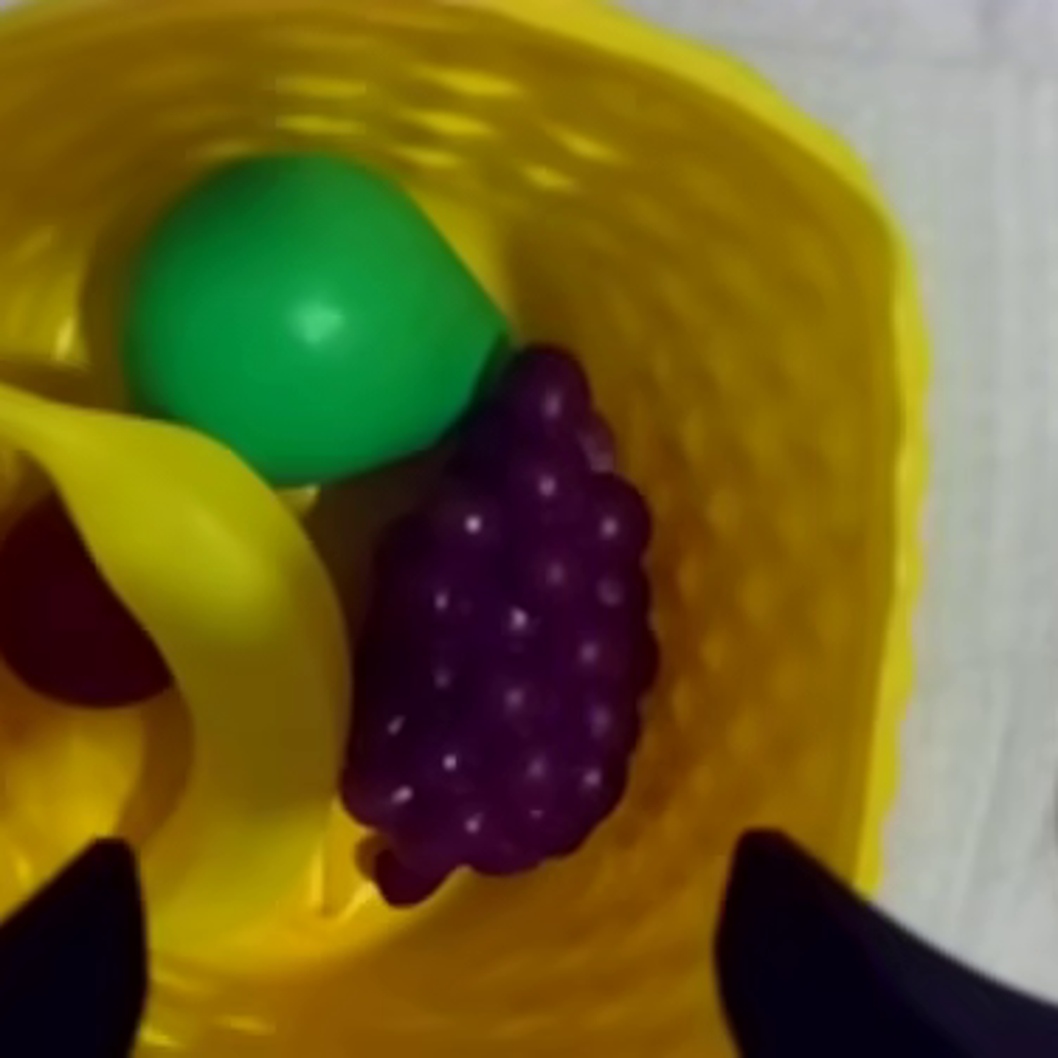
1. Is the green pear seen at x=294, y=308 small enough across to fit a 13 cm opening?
yep
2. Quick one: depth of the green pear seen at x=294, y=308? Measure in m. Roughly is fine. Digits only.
0.19
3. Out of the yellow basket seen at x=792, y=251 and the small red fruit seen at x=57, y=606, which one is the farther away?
small red fruit
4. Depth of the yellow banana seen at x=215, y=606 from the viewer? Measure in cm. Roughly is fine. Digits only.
20
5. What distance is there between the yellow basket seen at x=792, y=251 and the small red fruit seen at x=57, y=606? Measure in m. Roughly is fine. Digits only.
0.16
